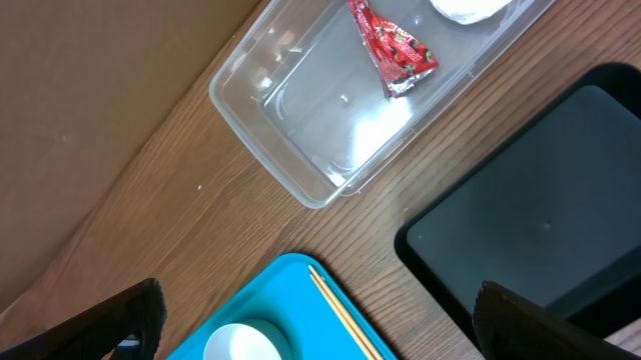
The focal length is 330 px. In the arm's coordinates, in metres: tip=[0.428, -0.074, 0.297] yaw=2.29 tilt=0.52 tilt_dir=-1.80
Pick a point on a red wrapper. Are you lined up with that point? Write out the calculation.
Red wrapper: pixel (404, 59)
Spot straight below the gripper: (400, 204)
Gap right in the picture ≈ 0.004 m
Gap up in the picture ≈ 0.164 m
Picture right, in the arm's axes = (cos(yaw), sin(yaw)) = (cos(2.29), sin(2.29)) = (-0.659, 0.752)
Picture up, in the arm's axes = (-sin(yaw), cos(yaw)) = (-0.752, -0.659)
Move = gap right × picture right + gap up × picture up = 0.004 × (-0.659, 0.752) + 0.164 × (-0.752, -0.659) = (-0.126, -0.105) m
Target = tip + move = (0.428, -0.074) + (-0.126, -0.105) = (0.302, -0.179) m
Length of the move = √((-0.126)² + (-0.105)²) = 0.164 m
Lined up (within 0.02 m)? 0.164 ≥ 0.02, so no
